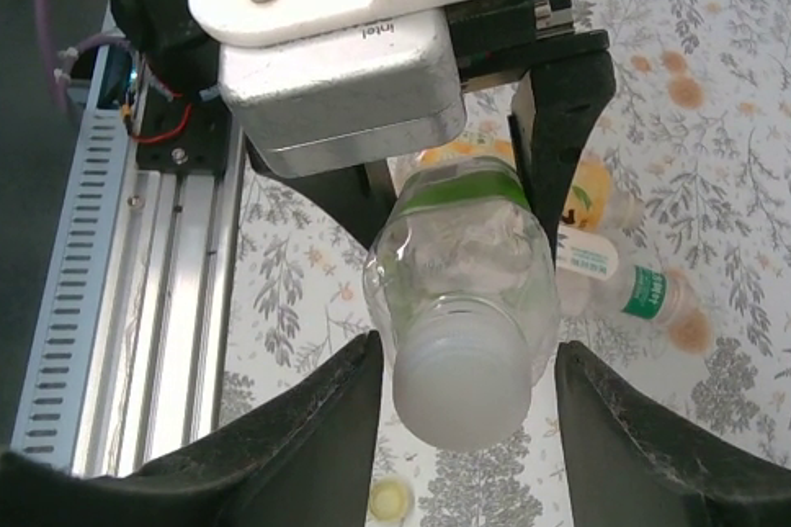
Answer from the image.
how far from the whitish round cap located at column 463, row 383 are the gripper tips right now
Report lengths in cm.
0.7 centimetres.
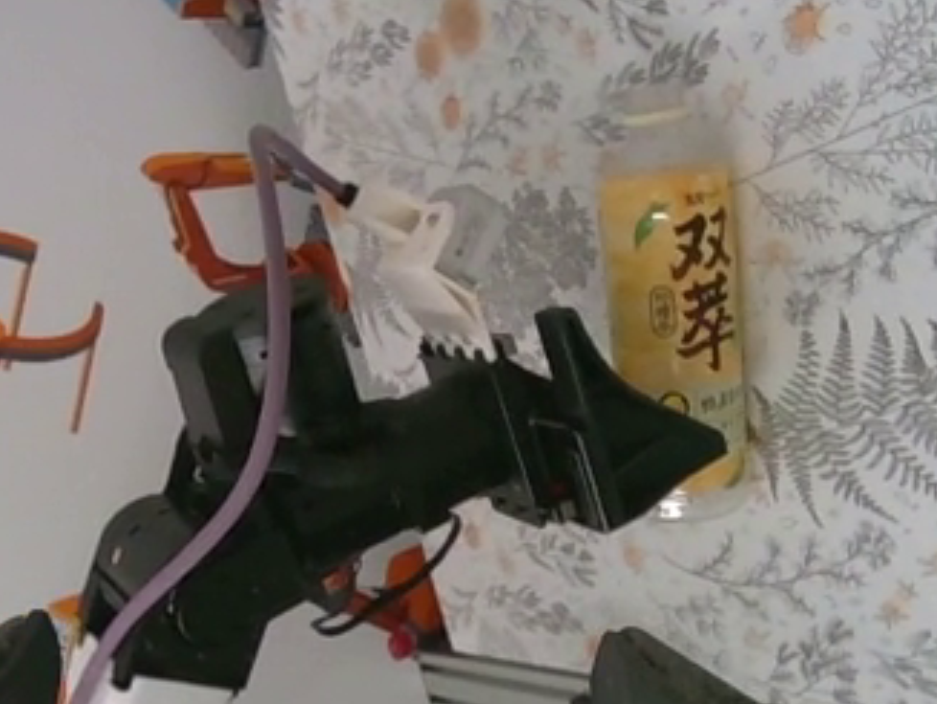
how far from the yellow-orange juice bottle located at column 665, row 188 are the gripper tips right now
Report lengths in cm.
42.9 centimetres.
